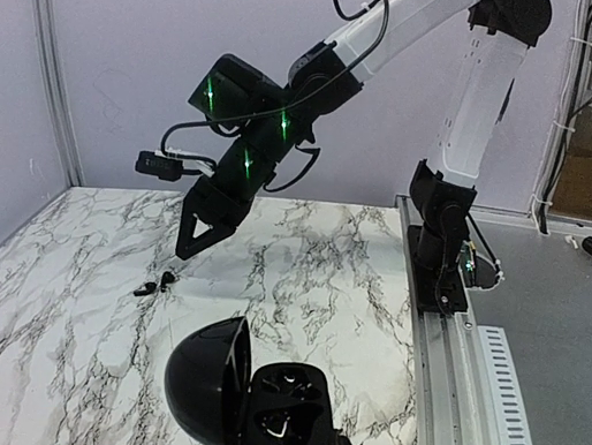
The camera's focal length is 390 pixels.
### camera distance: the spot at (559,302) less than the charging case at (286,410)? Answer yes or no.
no

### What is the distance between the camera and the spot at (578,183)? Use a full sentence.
The range from the camera to the spot at (578,183) is 85.7 inches.

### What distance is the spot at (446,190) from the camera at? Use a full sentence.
The z-distance from the camera to the spot at (446,190) is 17.8 inches.

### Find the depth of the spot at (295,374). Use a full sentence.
The distance between the lens and the spot at (295,374) is 3.9 inches.

